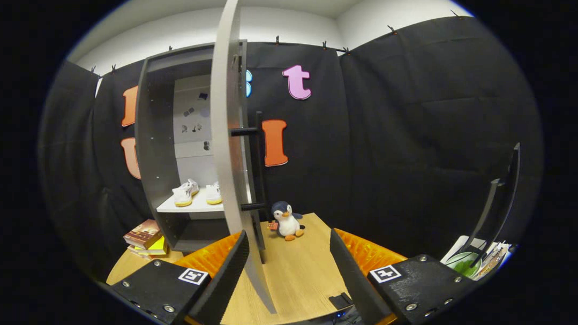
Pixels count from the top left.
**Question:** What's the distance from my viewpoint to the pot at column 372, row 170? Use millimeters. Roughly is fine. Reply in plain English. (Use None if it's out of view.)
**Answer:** None

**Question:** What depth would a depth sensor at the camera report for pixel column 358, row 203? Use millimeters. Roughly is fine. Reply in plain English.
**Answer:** Pixel column 358, row 203 lies at roughly 1140 mm from the camera.

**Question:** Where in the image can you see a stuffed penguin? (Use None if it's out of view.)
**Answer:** column 286, row 220

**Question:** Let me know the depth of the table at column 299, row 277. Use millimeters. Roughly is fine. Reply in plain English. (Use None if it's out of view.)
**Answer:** From where the picture was taken, the table at column 299, row 277 is about 467 mm away.

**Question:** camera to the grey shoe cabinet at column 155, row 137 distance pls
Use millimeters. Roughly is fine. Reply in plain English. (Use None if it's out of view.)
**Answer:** The camera sees the grey shoe cabinet at column 155, row 137 at a depth of 499 mm.

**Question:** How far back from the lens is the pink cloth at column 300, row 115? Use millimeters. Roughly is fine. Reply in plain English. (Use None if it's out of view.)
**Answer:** None

